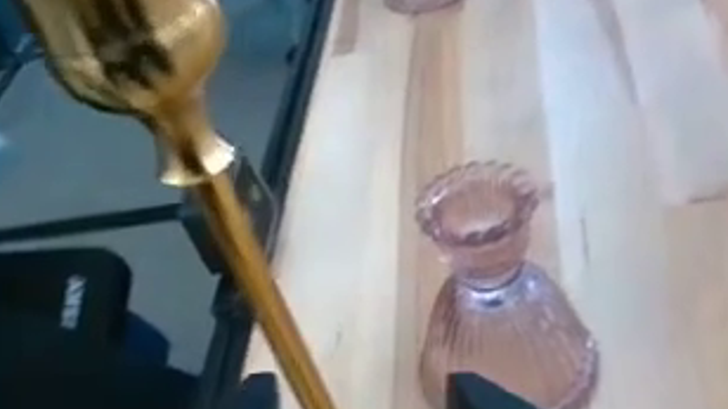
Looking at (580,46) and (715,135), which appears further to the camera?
(580,46)

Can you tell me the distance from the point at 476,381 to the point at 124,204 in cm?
199.7

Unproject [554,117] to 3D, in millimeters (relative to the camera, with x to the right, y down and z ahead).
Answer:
(99, -45, 421)

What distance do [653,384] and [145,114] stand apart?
0.808ft

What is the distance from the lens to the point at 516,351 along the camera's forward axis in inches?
11.00

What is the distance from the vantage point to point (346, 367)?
0.33 metres

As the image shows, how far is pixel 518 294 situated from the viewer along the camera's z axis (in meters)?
0.27

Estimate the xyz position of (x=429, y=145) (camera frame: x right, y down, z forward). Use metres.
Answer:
(0.035, -0.032, 0.432)

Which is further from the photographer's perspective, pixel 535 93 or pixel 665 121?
pixel 535 93

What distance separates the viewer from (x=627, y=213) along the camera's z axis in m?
0.35

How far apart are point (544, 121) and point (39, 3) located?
1.186 feet

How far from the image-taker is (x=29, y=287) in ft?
2.62

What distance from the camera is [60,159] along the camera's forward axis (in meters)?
2.26

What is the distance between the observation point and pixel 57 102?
2.55 meters

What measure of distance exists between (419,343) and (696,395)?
108mm

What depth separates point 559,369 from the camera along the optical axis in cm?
28.5

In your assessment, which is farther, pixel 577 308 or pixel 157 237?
pixel 157 237

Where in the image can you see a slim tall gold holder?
(291,372)
